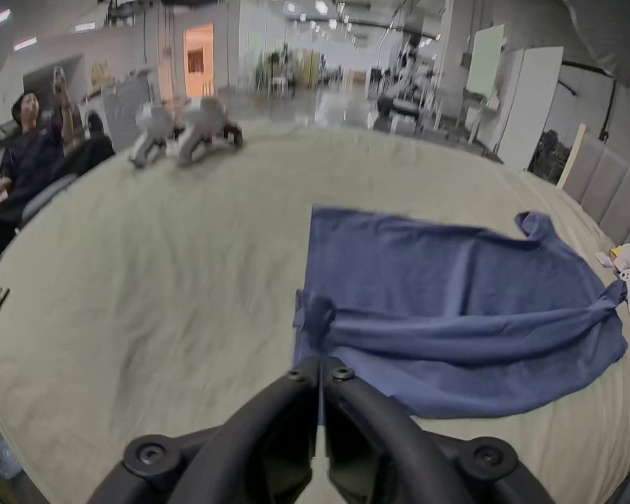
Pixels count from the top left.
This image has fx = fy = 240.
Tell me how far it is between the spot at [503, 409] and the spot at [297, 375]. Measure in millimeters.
Looks like 229 mm.

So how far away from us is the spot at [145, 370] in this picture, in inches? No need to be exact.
The camera is 7 in from the spot at [145, 370].

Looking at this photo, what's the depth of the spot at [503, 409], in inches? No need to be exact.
Its depth is about 6 in.

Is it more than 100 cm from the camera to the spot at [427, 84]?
Yes.

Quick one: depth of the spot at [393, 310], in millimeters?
Looks like 245 mm.

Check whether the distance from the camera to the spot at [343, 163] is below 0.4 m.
No.

